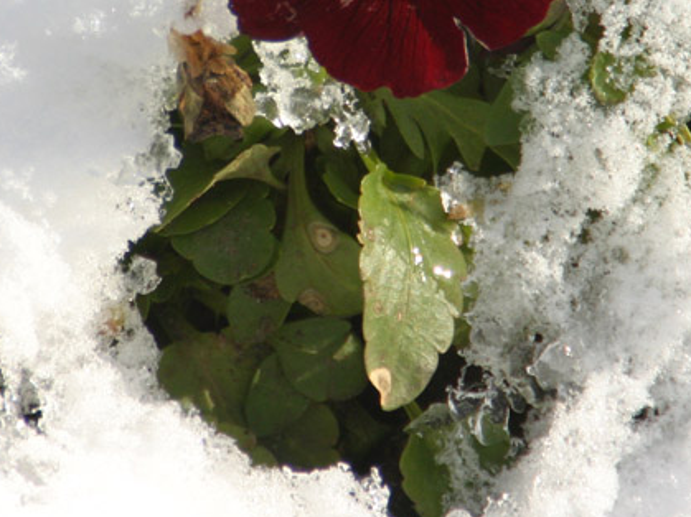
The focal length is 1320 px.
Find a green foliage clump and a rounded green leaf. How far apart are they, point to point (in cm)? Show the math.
Green foliage clump: at (386, 254), depth ≈ 24.1 cm
Rounded green leaf: at (406, 284), depth ≈ 24.4 cm
Gap across the image ≈ 0.7 cm
Depth gap = 24.4 − 24.1 = 0.3 cm
Total distance = √(gap across the image² + depth gap²) = √(0.7² + 0.3²) = 0.8 cm
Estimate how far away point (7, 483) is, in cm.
22.7
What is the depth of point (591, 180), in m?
0.25
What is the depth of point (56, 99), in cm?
23.6
